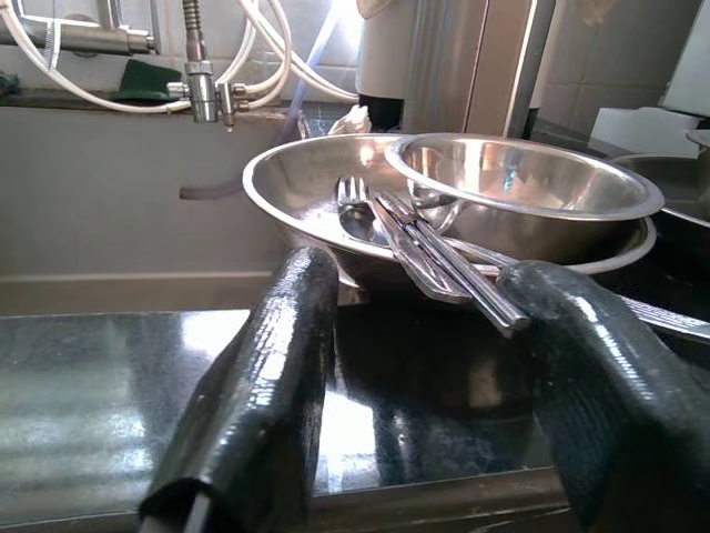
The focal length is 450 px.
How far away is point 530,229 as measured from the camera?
0.17 meters

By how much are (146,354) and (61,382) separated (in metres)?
0.02

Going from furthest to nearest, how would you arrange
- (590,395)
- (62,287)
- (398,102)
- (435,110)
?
1. (62,287)
2. (398,102)
3. (435,110)
4. (590,395)

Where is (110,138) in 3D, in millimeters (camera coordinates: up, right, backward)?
(132, -276, -504)

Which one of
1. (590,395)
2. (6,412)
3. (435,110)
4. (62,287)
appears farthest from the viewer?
(62,287)

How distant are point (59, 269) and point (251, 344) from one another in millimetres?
622

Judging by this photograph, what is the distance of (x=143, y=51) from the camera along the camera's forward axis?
1.603ft

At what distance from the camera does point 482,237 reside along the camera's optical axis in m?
0.18

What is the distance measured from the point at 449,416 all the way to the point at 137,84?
0.54m

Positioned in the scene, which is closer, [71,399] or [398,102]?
[71,399]

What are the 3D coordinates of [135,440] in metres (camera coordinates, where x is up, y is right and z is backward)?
(-0.044, -0.052, -0.106)

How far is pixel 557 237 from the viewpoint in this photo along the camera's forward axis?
173 mm

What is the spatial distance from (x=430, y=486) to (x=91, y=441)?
0.08 metres

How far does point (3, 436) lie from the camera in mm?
104

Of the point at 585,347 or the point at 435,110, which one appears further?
the point at 435,110

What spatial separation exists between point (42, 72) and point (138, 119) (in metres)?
0.11

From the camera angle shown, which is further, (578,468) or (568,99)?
(568,99)

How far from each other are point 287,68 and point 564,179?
29.4cm

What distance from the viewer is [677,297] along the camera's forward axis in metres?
0.19

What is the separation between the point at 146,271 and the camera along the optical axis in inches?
23.16

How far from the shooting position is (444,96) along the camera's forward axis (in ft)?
1.20

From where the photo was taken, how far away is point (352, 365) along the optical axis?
13.4cm

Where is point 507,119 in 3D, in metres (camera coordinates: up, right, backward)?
(0.112, 0.125, -0.371)
